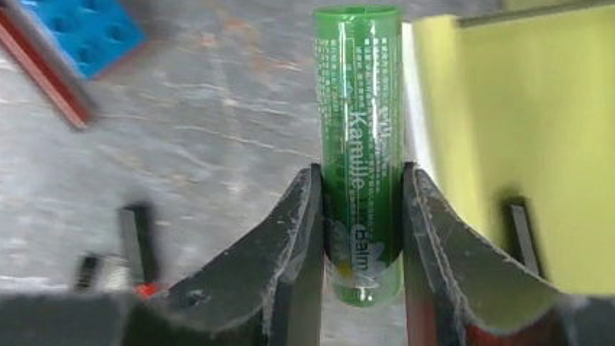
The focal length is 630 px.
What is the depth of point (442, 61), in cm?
21.1
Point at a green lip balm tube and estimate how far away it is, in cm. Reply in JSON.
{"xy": [355, 28], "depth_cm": 12.3}
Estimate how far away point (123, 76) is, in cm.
30.6
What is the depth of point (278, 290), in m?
0.077
